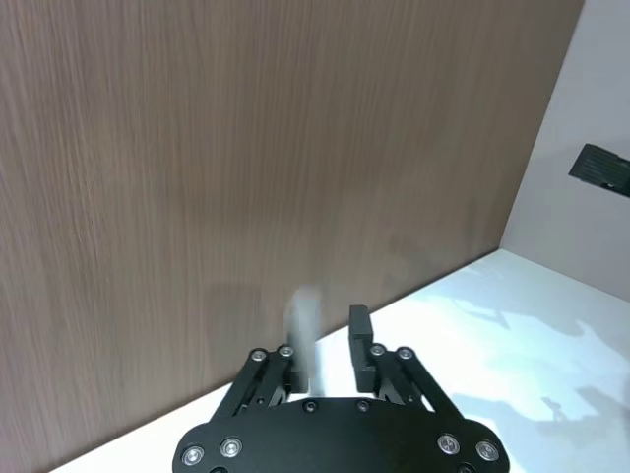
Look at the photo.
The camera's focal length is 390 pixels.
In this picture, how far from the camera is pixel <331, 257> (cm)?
43 cm.
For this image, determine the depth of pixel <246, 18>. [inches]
10 in.
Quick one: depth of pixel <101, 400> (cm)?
30 cm.
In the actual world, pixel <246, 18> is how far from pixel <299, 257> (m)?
0.22 m.
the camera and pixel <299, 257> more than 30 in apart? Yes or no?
No.
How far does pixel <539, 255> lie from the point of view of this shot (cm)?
75 cm.
